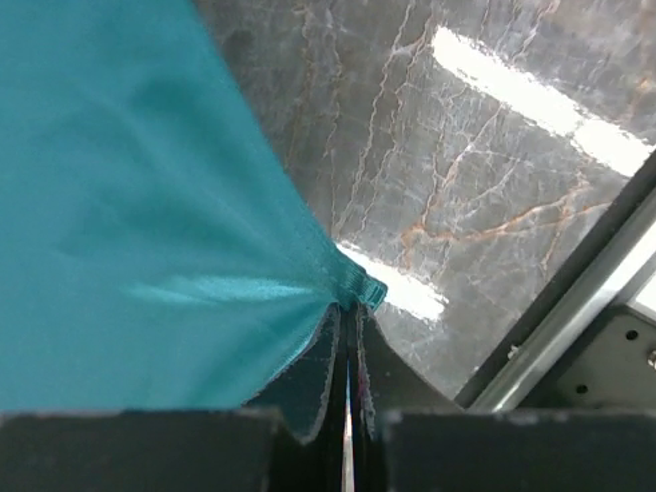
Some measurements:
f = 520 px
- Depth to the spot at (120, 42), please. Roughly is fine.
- about 236 millimeters
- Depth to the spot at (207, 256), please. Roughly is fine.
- about 261 millimeters
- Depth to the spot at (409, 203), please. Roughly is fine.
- about 254 millimeters
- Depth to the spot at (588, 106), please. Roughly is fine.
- about 225 millimeters
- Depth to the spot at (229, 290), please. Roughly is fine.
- about 265 millimeters
